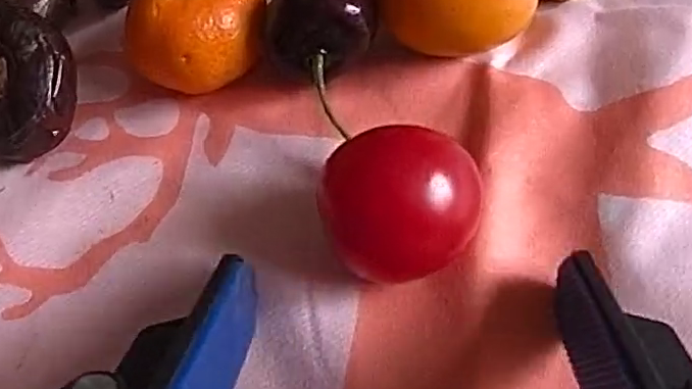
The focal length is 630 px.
(1) Would a 5 cm slot accommodate the red tomato @ <401, 193> widthwise? Return JSON.
Solution: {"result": true}
(2) In this picture, how far from the camera is the red tomato @ <401, 193> in cm? Round it. Return JSON.
Solution: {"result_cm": 11}
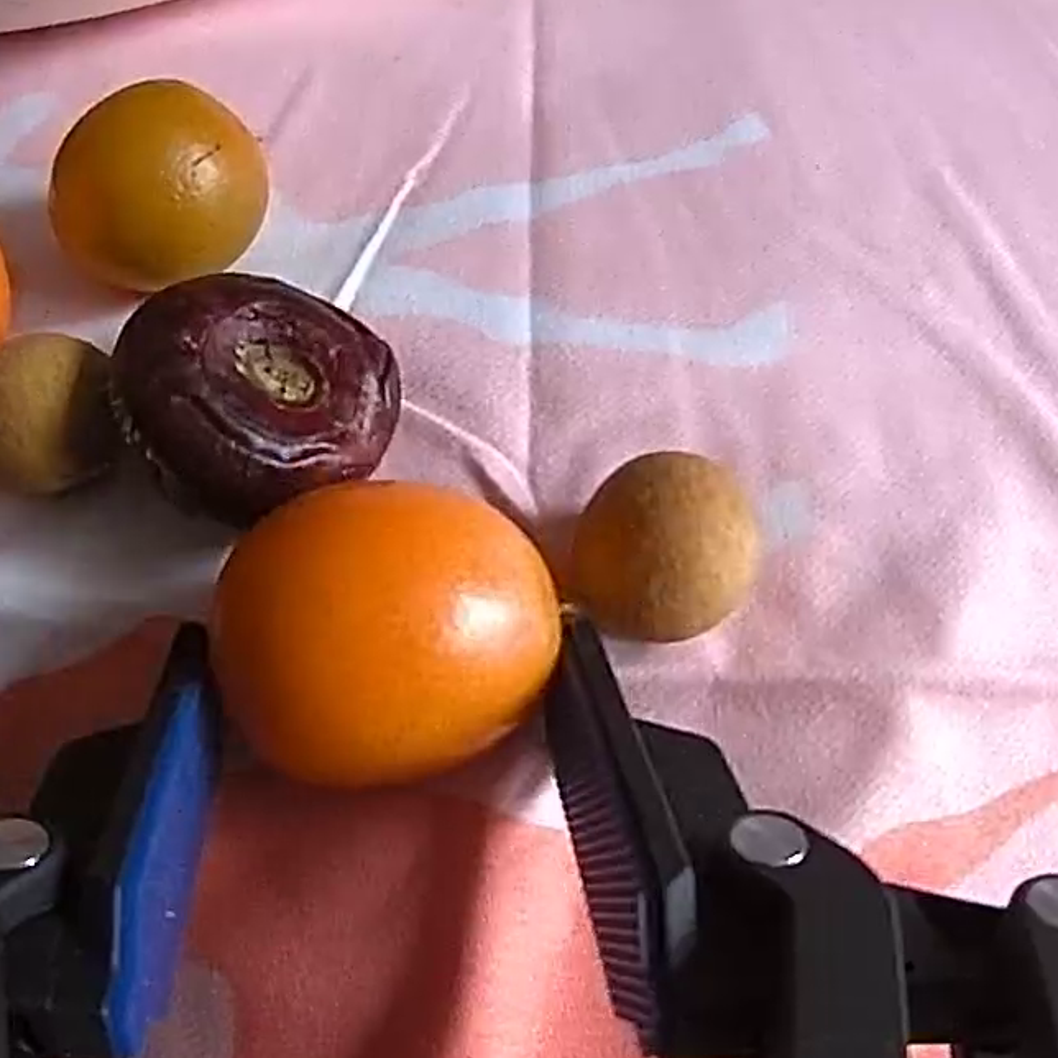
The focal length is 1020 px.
(3) Would a 1 cm slot accommodate the yellowish fruit @ <667, 542> widthwise? Return JSON.
Solution: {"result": false}
(4) In this picture, how far from the camera is the yellowish fruit @ <667, 542> in cm? Round it. Return JSON.
Solution: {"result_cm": 12}
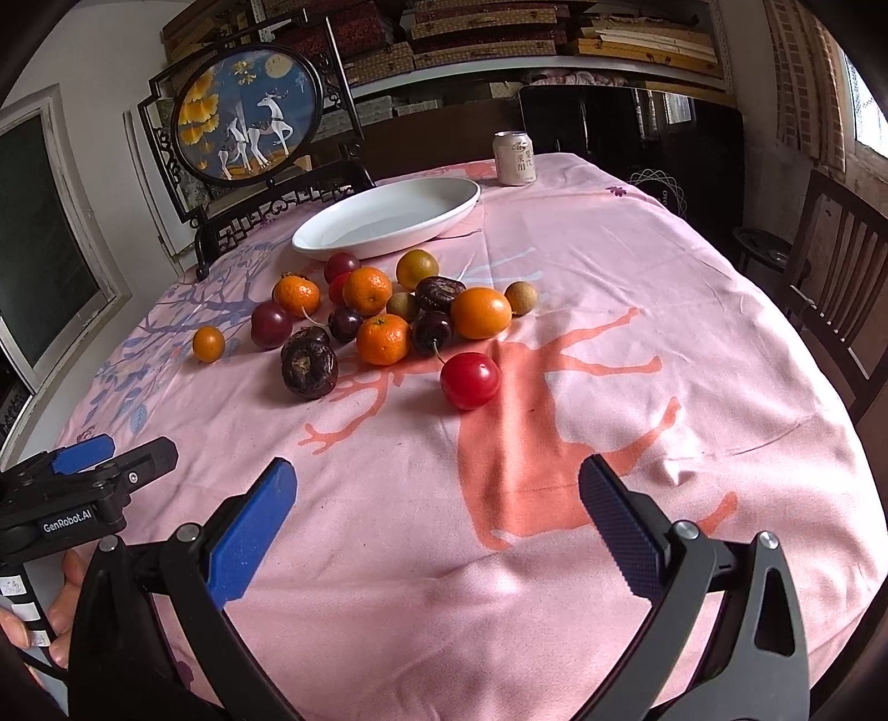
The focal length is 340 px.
(5) Would a 5.5 cm slot accommodate the dark fruit @ <433, 331> widthwise? Return JSON.
Solution: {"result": true}
(6) In this picture, how far from the camera is the white oval plate in cm? Round it. Return JSON.
Solution: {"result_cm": 46}
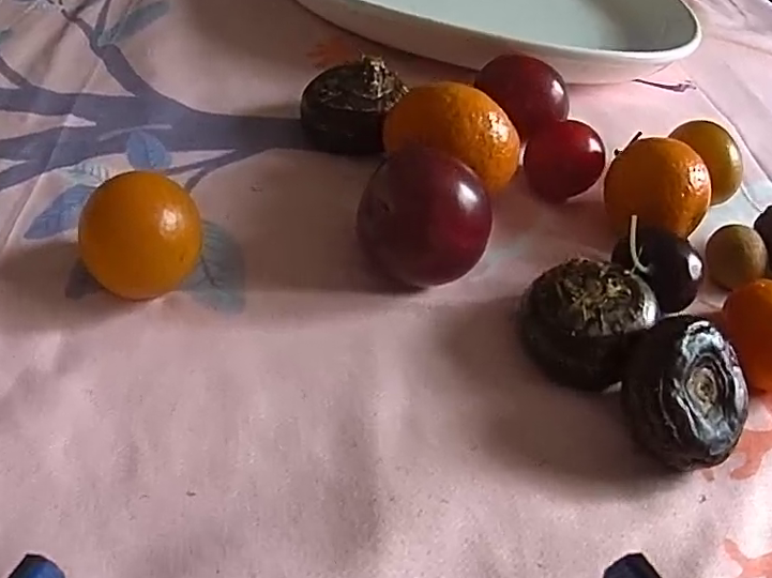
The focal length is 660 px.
(7) Would a 2 cm slot accommodate the dark purple-brown round fruit @ <423, 221> widthwise? Return JSON.
Solution: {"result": false}
(8) In this picture, how far from the camera is the dark purple-brown round fruit @ <423, 221> in cm? Round it. Return JSON.
Solution: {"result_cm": 17}
